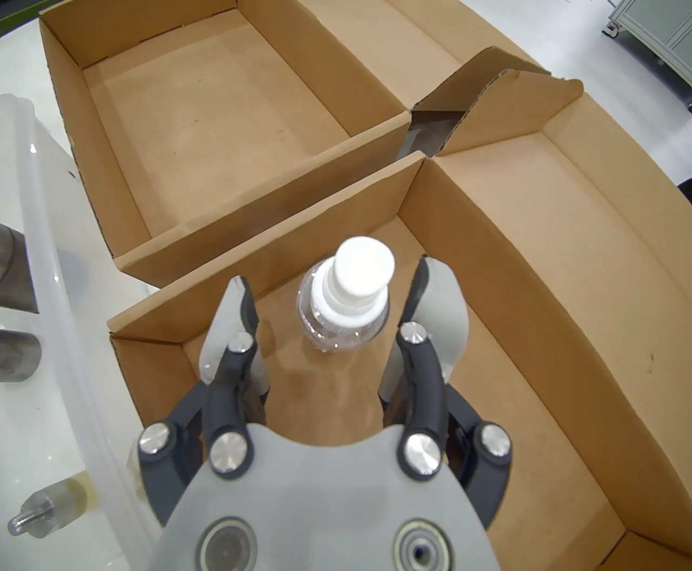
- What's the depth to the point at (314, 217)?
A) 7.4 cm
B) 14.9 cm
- B)
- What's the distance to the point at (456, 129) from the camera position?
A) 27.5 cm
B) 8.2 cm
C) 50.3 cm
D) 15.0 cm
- D)
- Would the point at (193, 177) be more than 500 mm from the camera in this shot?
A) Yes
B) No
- B)
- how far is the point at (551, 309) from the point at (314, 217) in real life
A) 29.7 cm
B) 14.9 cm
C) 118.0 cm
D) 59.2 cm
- B)
